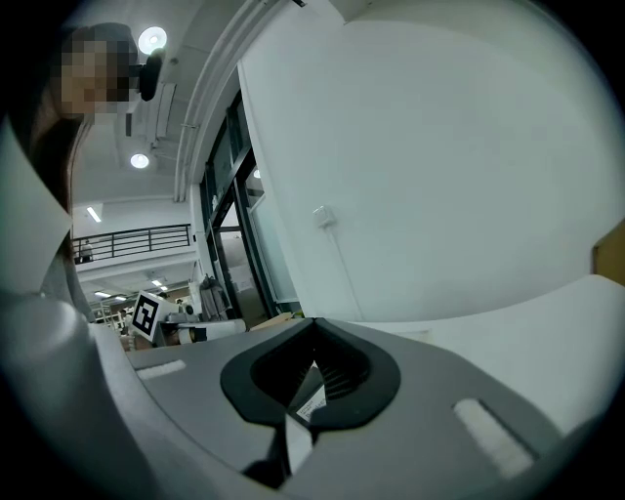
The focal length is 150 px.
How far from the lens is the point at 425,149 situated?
0.382 m

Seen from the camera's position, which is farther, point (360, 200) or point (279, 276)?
point (279, 276)

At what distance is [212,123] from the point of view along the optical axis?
2.454 meters

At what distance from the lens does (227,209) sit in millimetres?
2521

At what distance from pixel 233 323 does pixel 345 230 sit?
556 millimetres

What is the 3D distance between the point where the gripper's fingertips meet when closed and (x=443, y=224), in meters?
0.542

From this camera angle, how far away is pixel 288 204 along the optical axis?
0.856m

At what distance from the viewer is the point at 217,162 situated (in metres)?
3.021

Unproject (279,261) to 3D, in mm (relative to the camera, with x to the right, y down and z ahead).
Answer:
(-346, 167, 1568)

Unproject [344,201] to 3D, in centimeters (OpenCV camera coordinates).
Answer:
(14.4, -19.6, 62.6)

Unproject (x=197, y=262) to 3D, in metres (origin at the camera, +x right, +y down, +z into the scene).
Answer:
(-3.318, 0.477, 3.648)

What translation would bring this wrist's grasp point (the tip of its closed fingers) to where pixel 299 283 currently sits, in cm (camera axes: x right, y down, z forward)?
(-6.6, 17.2, 74.9)

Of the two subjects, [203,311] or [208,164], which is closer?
[203,311]

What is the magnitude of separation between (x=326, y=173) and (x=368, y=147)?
0.739 feet

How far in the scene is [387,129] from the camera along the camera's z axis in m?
0.449

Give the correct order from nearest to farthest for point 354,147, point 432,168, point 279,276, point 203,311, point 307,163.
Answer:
point 432,168 → point 354,147 → point 307,163 → point 279,276 → point 203,311

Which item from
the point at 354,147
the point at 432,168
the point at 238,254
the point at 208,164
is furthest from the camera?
the point at 208,164

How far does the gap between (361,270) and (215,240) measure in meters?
3.310

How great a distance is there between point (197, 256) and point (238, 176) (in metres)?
3.056

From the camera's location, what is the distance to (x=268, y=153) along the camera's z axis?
946 mm

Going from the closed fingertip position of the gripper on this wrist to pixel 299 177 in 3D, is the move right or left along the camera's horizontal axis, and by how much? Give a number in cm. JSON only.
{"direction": "left", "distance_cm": 6.2}

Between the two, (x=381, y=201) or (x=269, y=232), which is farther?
(x=269, y=232)

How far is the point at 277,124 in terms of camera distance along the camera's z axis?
2.780 ft

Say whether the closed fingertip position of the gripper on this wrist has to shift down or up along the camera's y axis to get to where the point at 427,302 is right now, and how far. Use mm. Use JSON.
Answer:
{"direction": "down", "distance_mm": 156}

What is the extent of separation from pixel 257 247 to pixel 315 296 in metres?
1.237

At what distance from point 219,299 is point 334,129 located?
3183mm

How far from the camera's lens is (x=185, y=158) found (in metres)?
3.086
